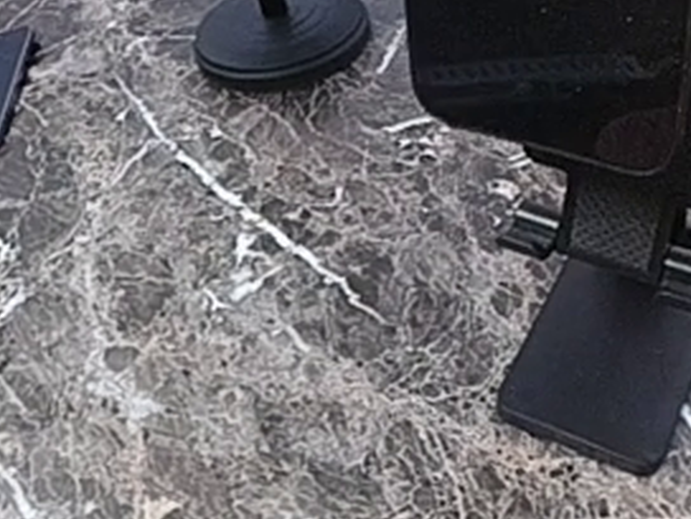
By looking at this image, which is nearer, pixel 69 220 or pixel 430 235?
pixel 430 235

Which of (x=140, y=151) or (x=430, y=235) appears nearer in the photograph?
(x=430, y=235)

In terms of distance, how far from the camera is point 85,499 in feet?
1.10

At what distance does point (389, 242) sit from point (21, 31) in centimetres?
36.3

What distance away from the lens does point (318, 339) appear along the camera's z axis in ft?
1.23

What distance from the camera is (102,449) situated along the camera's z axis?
35.1cm

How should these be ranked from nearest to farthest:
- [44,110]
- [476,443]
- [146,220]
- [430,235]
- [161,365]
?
[476,443]
[161,365]
[430,235]
[146,220]
[44,110]

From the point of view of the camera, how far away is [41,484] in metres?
0.34

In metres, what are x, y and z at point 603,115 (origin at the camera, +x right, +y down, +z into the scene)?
(0.064, -0.036, 0.209)

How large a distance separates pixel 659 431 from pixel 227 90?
1.055ft

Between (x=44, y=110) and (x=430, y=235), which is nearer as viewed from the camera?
(x=430, y=235)

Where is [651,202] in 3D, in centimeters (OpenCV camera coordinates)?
(9.4, -1.9, 25.8)

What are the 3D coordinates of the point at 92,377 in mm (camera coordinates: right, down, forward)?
(-114, 53, 379)

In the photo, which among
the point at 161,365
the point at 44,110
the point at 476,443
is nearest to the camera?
the point at 476,443

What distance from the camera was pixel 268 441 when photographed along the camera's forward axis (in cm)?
34.4

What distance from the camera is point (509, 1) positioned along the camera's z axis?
208 millimetres

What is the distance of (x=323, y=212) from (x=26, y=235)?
0.544 ft

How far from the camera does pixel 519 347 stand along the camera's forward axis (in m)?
0.36

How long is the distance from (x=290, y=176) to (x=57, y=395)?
0.17m

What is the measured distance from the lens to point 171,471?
1.113 ft

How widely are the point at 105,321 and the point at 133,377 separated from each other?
0.132ft

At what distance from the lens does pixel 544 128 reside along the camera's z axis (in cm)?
22.2
